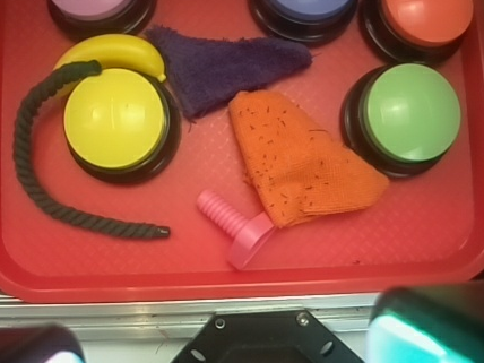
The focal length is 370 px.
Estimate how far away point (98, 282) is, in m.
0.282
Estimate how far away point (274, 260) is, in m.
0.290
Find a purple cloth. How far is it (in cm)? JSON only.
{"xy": [218, 62], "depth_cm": 27.8}
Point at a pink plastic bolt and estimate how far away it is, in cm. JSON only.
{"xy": [234, 226], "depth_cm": 26.6}
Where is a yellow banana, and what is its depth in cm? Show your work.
Position in the image: (110, 49)
Opposite edges: (69, 49), (162, 60)
Apparent span = √((162 - 69)² + (60 - 49)²) = 94 px
Actual span ≈ 6.8 cm
Depth = focal length × actual span / apparent span = 370 × 6.8 / 94 = 26.8 cm
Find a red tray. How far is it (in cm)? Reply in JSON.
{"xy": [477, 163], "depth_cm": 29.3}
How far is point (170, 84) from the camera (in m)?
0.279
